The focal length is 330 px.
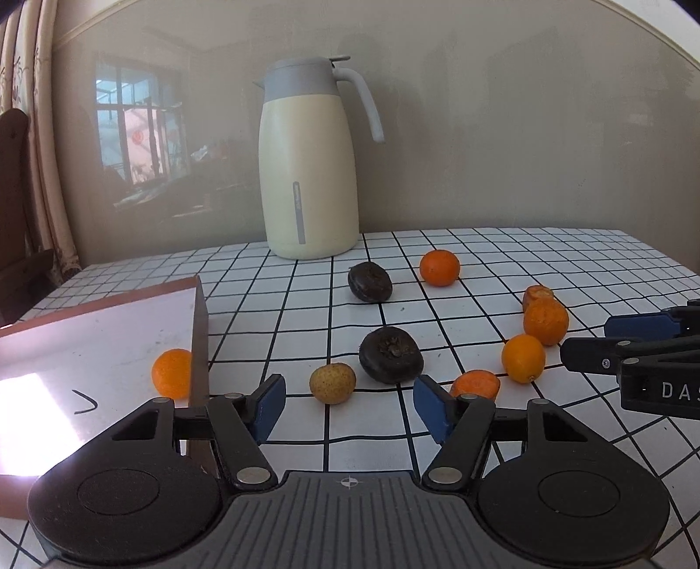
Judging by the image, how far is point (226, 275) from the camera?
40.1 centimetres

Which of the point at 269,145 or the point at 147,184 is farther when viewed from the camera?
the point at 147,184

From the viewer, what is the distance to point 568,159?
1.580ft

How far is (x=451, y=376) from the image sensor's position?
0.700 ft

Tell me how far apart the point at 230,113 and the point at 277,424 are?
0.49m

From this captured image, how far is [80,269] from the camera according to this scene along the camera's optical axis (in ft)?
1.77

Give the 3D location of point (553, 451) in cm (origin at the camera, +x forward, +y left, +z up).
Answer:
(6.1, -4.9, -3.6)

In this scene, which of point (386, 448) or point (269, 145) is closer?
point (386, 448)

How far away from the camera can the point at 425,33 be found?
392mm

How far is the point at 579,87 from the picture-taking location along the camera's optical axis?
41.2cm

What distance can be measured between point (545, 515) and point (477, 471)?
2.2 centimetres

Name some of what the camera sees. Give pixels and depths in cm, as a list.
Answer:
- dark fruit (390, 355): 20.6 cm
- brown box (88, 333): 25.1 cm
- cream thermos jug (309, 175): 37.3 cm
- small yellow-brown fruit (333, 383): 18.8 cm

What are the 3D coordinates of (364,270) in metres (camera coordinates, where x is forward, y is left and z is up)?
(0.307, -0.013, 0.030)

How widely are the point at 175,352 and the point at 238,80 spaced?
463mm

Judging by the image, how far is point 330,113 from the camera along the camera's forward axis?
35.7cm

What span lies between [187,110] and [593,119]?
76.3 centimetres

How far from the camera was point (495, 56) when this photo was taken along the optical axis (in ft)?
1.32

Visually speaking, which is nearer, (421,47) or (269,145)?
(269,145)
